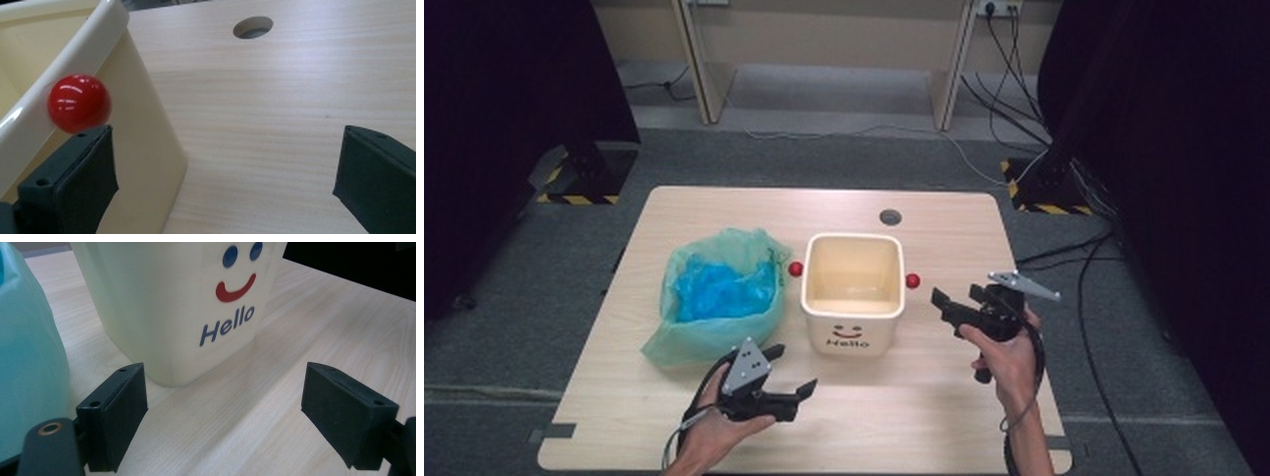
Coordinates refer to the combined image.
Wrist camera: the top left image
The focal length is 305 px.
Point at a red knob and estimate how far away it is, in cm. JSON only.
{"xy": [78, 103], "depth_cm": 11.9}
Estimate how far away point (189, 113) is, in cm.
30.8
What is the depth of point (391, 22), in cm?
31.0
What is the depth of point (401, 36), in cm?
29.2
